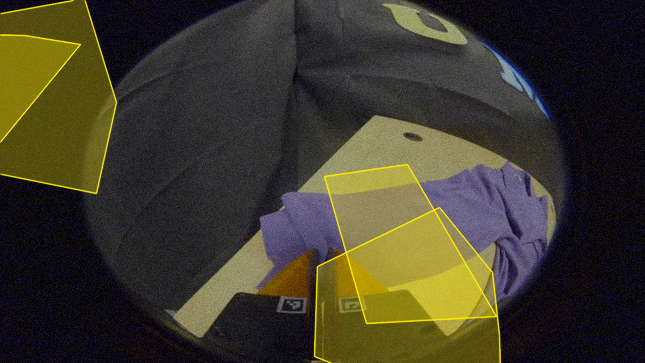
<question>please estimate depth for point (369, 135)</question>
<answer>40 cm</answer>
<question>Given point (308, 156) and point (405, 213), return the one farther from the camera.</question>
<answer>Point (308, 156)</answer>
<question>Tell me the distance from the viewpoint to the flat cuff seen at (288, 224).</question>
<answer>19 cm</answer>
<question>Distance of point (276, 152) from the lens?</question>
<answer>81 cm</answer>
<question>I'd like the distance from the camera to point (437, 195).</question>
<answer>22 cm</answer>
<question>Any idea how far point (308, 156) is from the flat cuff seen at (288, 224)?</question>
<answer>79 cm</answer>
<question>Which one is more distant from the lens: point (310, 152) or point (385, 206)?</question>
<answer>Point (310, 152)</answer>
